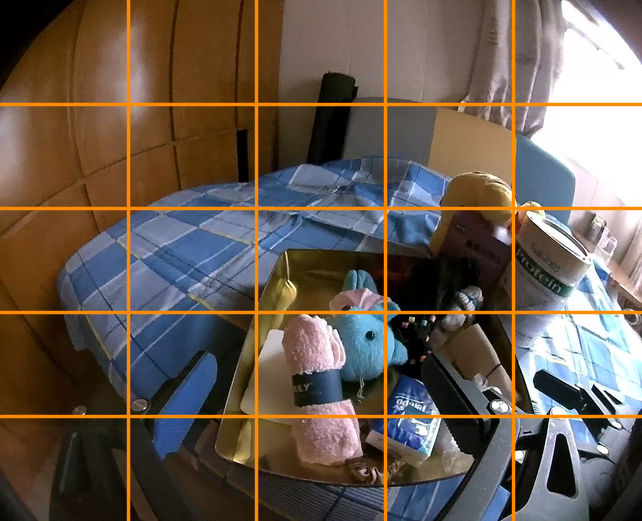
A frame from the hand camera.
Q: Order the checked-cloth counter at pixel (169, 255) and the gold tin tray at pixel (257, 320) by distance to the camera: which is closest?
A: The gold tin tray
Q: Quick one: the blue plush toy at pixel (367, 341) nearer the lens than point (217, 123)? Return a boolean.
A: True
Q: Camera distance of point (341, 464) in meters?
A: 0.158m
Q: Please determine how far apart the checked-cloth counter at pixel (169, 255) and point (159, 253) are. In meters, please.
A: 0.030m
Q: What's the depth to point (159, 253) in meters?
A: 0.409m
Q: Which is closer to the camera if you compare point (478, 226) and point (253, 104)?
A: Point (478, 226)
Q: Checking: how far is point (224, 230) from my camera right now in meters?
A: 0.479m
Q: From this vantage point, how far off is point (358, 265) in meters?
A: 0.345m
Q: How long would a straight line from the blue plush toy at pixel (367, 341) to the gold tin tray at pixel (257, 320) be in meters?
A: 0.111m
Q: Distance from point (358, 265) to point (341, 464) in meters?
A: 0.255m
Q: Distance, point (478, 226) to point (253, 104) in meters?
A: 1.218m
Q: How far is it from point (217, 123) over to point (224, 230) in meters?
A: 0.727m
